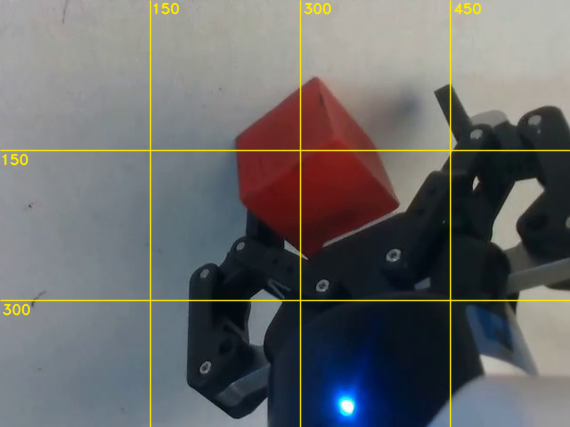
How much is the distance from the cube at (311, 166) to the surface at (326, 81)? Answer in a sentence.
The cube at (311, 166) and the surface at (326, 81) are 0.054 m apart.

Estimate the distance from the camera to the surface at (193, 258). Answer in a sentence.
The surface at (193, 258) appears at a camera distance of 0.305 m.

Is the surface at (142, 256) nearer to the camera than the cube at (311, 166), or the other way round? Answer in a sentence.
Of the surface at (142, 256) and the cube at (311, 166), the one nearer the lens is the cube at (311, 166).

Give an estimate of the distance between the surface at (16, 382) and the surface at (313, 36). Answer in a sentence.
A string stretched from the surface at (16, 382) to the surface at (313, 36) would measure 0.296 m.

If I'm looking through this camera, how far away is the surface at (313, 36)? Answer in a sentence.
The distance from the camera to the surface at (313, 36) comes out to 0.229 m.

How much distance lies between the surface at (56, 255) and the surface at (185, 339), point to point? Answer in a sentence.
The direct distance between the surface at (56, 255) and the surface at (185, 339) works out to 0.101 m.

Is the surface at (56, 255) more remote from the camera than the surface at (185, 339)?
Nope

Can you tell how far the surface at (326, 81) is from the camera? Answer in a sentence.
The surface at (326, 81) sits 0.243 m from the camera.

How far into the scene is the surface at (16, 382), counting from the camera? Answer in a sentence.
Measured from the camera, the surface at (16, 382) is 0.362 m away.

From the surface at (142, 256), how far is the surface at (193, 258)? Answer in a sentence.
The surface at (193, 258) lies at a distance from the surface at (142, 256) of about 0.028 m.

